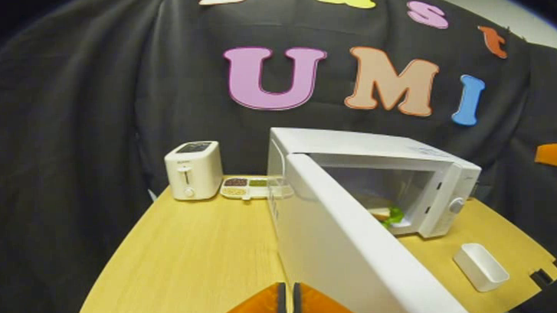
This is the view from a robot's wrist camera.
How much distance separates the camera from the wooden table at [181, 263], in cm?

38.5 centimeters

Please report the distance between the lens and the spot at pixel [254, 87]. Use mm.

783 millimeters

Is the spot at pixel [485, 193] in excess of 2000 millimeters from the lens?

no

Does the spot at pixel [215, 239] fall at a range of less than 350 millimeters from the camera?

no

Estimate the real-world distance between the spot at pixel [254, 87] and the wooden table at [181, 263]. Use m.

0.631 meters

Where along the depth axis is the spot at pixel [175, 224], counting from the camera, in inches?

20.4 inches

